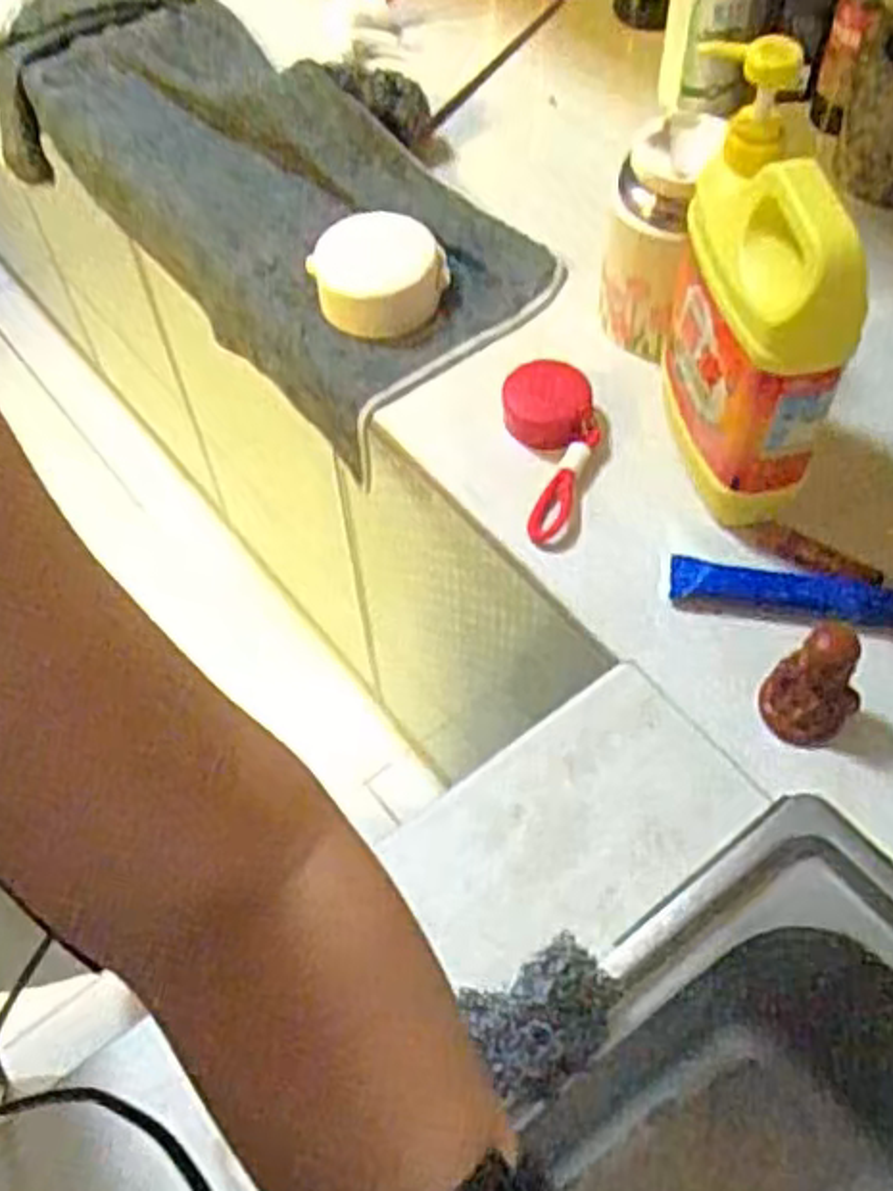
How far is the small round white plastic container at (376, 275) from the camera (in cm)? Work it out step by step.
Opposite edges: (305, 268), (449, 268)
Real size: about 10.6 cm
Size in pixels = 449 - 305 = 144 px
Focal length: about 1100 px
Distance = focal length * real size / size in pixels = 1100 * 10.6 / 144 = 81.0 cm
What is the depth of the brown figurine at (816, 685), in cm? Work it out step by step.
Opposite edges: (822, 622), (821, 747)
Real size: about 7.0 cm
Size in pixels = sqrt((822 - 821)^2 + (747 - 622)^2) = 125 px
Distance = focal length * real size / size in pixels = 1100 * 7.0 / 125 = 61.6 cm
